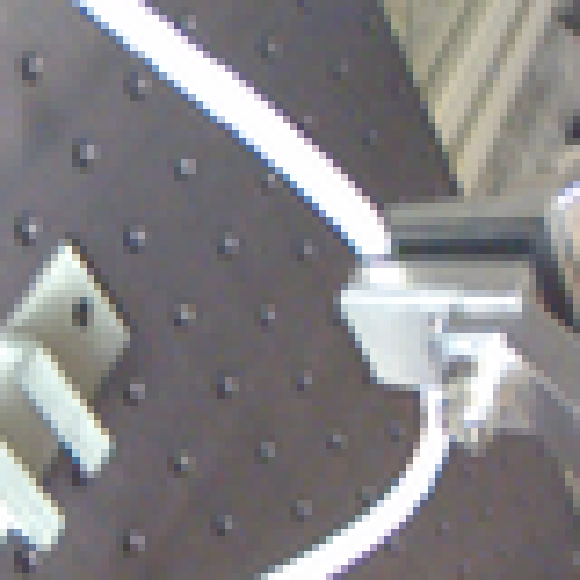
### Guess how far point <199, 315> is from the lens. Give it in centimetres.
I'd estimate 24.3 centimetres.

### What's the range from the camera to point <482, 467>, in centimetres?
About 35.2 centimetres from the camera.

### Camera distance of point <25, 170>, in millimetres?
203 millimetres or so.

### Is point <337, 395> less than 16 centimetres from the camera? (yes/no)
no

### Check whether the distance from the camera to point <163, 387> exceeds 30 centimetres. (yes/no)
no

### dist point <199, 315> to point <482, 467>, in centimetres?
That's roughly 17.2 centimetres.

